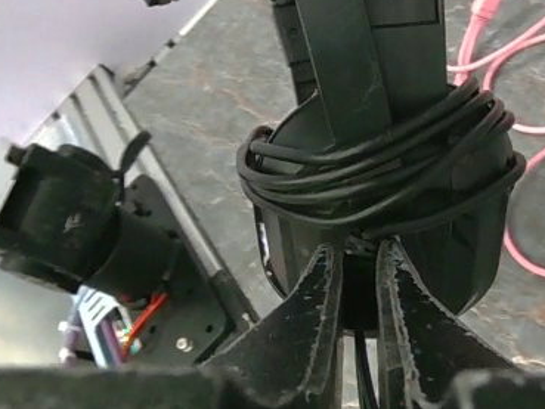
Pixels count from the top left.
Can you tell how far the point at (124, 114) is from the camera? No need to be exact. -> 0.67 m
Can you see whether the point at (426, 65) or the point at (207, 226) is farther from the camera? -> The point at (207, 226)
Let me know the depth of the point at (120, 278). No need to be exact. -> 0.48 m
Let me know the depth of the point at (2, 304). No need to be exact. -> 0.65 m
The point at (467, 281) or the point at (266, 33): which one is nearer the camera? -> The point at (467, 281)
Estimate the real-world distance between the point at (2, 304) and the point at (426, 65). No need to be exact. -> 0.59 m
